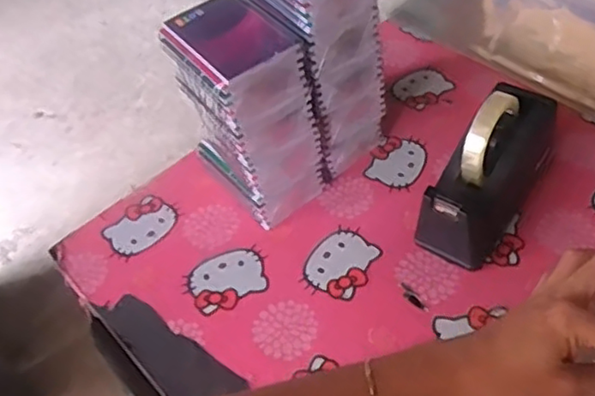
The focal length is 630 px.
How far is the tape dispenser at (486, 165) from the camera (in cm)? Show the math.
Opposite edges: (536, 92), (437, 255)
Real size: about 20.7 cm
Size in the image = sqrt((536 - 437)^2 + (255 - 92)^2) = 191 px
Distance from the camera = focal length * real size / size in the image = 630 * 20.7 / 191 = 68.3 cm
